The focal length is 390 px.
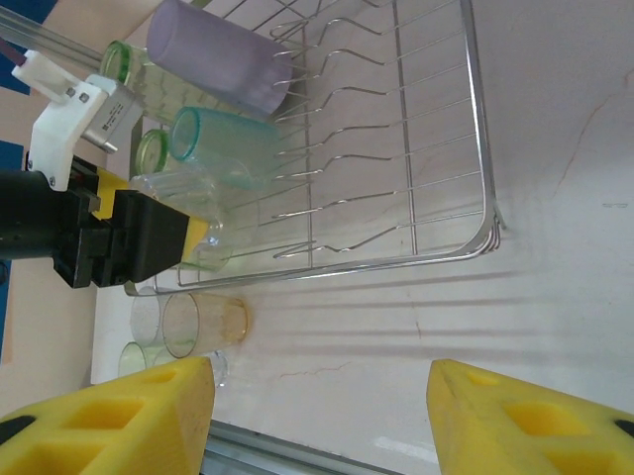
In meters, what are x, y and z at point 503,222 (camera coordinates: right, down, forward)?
(0.142, -0.012, 0.292)

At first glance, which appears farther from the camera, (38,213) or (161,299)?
(161,299)

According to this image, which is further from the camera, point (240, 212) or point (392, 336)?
point (240, 212)

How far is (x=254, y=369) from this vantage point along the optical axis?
449 mm

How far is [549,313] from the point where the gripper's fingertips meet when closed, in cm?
23.7

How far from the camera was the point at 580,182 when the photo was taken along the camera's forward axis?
264mm

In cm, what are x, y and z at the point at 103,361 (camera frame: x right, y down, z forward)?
(-38.6, 22.7, 70.5)

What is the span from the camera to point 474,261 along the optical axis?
0.303 meters

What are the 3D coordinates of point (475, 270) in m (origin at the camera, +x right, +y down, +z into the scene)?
(0.125, 0.026, 0.302)

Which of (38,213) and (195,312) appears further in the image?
(195,312)

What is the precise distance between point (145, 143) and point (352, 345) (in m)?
0.315

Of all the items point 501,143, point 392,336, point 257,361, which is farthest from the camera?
point 257,361

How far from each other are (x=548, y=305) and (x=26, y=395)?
2.793 feet

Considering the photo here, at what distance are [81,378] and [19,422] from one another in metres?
0.870

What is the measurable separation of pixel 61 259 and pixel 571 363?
338mm

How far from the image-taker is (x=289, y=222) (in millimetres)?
437

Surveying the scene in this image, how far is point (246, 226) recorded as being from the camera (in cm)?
48.0

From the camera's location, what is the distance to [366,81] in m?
0.389

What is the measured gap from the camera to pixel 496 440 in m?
0.060

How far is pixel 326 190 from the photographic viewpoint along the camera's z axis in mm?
407

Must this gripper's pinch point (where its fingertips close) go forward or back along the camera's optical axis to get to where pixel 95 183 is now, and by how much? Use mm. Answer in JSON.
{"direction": "forward", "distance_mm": 166}

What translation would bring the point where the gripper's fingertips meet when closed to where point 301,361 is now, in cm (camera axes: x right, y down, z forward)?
(-1.5, 9.6, 31.0)

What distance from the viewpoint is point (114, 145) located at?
255 mm

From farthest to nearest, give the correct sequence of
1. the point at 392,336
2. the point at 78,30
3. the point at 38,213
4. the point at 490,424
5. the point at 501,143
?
the point at 78,30 > the point at 392,336 > the point at 501,143 > the point at 38,213 > the point at 490,424

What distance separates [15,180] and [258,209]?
0.267 metres

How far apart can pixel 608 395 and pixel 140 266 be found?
1.021ft

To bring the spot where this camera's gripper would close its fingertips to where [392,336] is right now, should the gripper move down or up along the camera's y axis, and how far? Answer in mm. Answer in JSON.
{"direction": "down", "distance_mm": 54}
